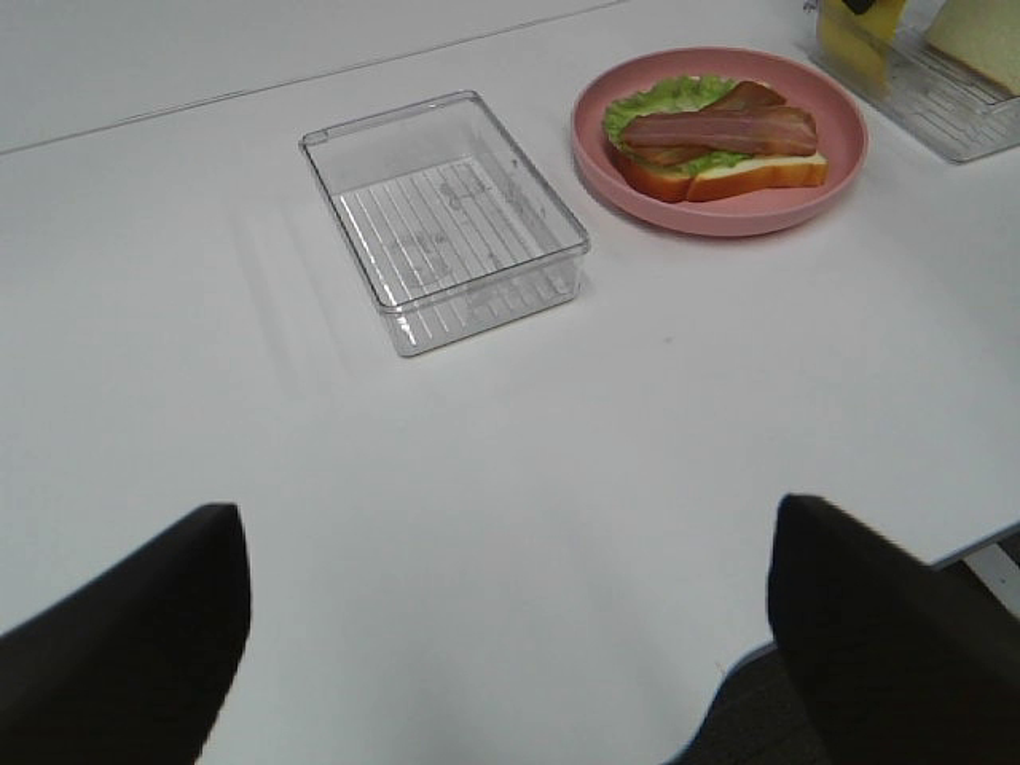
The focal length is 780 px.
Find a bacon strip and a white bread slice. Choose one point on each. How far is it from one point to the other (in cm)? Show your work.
Bacon strip: pixel (759, 128), depth ≈ 55.4 cm
White bread slice: pixel (756, 174), depth ≈ 55.0 cm
Difference across the image ≈ 3.3 cm
Depth difference = 55.4 - 55.0 = 0.4 cm
Distance = sqrt(difference across the image^2 + depth difference^2) = sqrt(3.3^2 + 0.4^2) = 3.3 cm
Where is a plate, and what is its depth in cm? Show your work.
Location: (762, 211)
Edge pixels: (572, 141), (867, 141)
Span in pixels = 867 - 572 = 295 px
Actual span ≈ 20.5 cm
Distance = focal length * actual span / span in pixels = 780 * 20.5 / 295 = 54.2 cm
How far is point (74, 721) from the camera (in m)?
0.074
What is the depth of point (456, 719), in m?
0.340
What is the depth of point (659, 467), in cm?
41.9
